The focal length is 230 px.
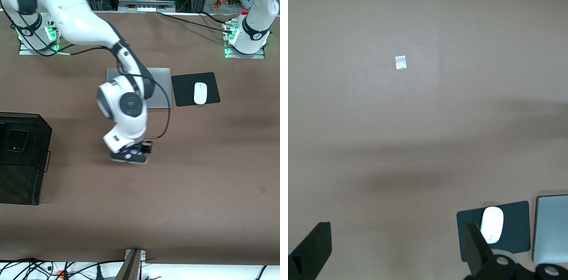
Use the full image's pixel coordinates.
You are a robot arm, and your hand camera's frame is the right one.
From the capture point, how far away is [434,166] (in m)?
0.599

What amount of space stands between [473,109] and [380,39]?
0.282 meters

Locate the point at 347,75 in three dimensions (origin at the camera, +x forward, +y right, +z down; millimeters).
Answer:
(530, -194, -156)

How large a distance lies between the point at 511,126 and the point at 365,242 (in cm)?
50.6

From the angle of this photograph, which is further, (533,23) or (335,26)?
(533,23)

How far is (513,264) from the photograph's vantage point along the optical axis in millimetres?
104

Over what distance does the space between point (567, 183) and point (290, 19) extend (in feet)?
2.697

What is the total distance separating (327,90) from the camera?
531 mm

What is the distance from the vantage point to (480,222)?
2.114 ft

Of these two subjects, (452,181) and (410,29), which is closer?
(410,29)

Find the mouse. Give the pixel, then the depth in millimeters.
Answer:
(490, 225), 637 millimeters

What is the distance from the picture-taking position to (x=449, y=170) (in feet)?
1.988

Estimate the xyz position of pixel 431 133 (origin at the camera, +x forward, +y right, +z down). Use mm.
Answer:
(582, 9, -15)

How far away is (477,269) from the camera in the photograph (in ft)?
0.388

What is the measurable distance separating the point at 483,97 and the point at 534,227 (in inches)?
16.01

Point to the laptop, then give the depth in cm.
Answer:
(565, 227), 67.4 cm

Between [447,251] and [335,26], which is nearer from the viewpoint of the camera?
[335,26]

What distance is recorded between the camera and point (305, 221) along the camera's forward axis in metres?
0.583

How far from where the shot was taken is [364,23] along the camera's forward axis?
0.513 m
